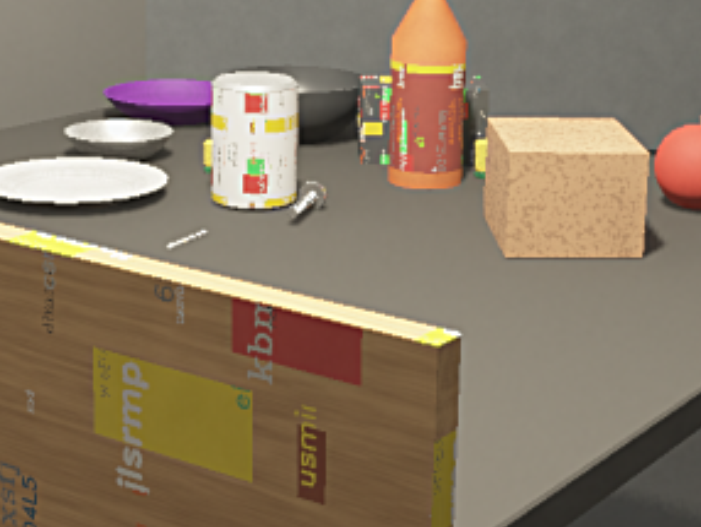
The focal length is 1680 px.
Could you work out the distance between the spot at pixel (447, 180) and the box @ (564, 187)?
0.24 meters
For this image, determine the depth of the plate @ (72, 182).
1.53 meters
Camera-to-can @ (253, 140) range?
1.43 meters
